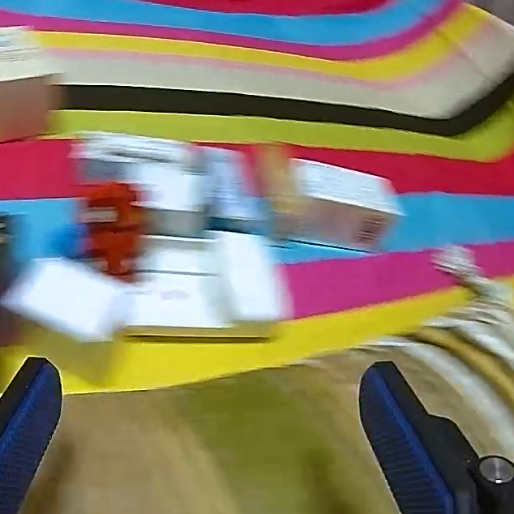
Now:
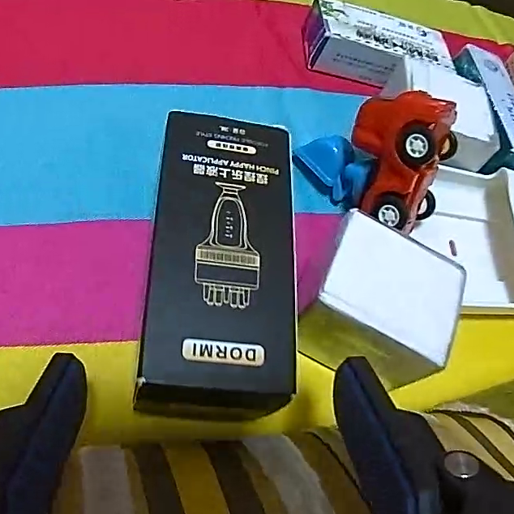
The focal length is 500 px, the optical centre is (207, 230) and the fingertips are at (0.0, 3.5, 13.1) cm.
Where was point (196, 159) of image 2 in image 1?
out of view
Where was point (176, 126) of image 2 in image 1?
out of view
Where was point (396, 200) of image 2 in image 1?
[97, 256]
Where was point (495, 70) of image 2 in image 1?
[228, 162]
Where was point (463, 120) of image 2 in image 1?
[170, 198]
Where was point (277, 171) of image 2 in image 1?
[2, 238]
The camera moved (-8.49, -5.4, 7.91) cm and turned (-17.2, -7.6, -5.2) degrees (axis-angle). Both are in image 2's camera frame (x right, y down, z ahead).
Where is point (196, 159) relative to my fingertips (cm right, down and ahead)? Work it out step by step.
Match in image 1: out of view, so can't triangulate
Estimated depth ≈ 13.8 cm
Right of the camera = (x − centre x) × depth / focal length = (196 − 207) × 13.8 / 500 = -0.3 cm
Down from the camera = (y − centre y) × depth / focal length = (159 − 230) × 13.8 / 500 = -2.0 cm
Offset = (right, down, depth) − fingertips = (-0.3, -2.0, 13.8) − (0.0, 3.5, 13.1) = (-0.3, -5.5, 0.7) cm
Between the fingers? no
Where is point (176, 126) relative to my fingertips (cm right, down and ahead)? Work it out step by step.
Match in image 1: out of view, so can't triangulate
Estimated depth ≈ 14.2 cm
Right of the camera = (x − centre x) × depth / focal length = (176 − 207) × 14.2 / 500 = -0.9 cm
Down from the camera = (y − centre y) × depth / focal length = (126 − 230) × 14.2 / 500 = -3.0 cm
Offset = (right, down, depth) − fingertips = (-0.9, -3.0, 14.2) − (0.0, 3.5, 13.1) = (-0.9, -6.5, 1.1) cm
Between the fingers? no
